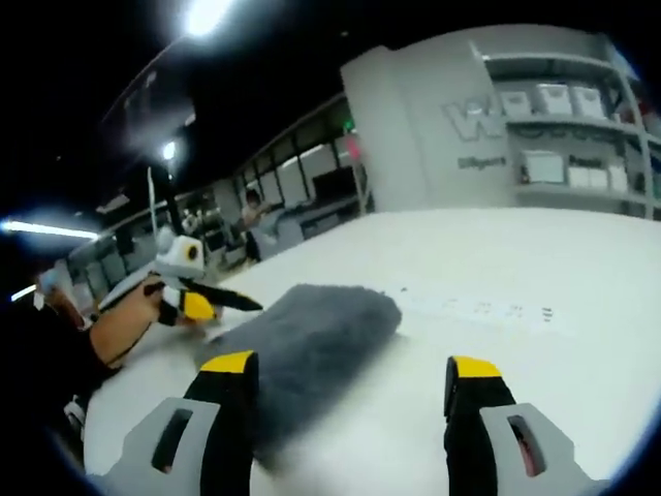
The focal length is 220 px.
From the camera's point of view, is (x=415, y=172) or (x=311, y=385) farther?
(x=415, y=172)

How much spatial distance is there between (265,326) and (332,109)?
3971 millimetres

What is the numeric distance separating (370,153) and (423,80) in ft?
3.834

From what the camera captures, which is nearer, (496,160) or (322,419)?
(322,419)

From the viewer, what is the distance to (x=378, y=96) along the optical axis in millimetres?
2026

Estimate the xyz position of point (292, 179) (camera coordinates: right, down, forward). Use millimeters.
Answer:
(-1123, -1691, 4417)

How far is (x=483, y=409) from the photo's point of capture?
5.5 centimetres

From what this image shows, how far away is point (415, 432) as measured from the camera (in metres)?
0.113

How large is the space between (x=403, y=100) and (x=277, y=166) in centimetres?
348.1

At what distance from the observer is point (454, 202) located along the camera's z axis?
85.82 inches

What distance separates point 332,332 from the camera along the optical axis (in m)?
0.178

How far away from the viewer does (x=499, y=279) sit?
255 mm

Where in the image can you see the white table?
[537, 341]

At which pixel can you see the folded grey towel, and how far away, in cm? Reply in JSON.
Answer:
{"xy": [310, 336], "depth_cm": 17.9}

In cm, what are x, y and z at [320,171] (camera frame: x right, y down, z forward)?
(-45.8, -163.6, 389.0)

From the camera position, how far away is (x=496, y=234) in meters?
0.409

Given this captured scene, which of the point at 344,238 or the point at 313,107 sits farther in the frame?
the point at 313,107

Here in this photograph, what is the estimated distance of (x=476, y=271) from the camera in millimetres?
297

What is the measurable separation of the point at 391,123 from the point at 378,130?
0.632 feet
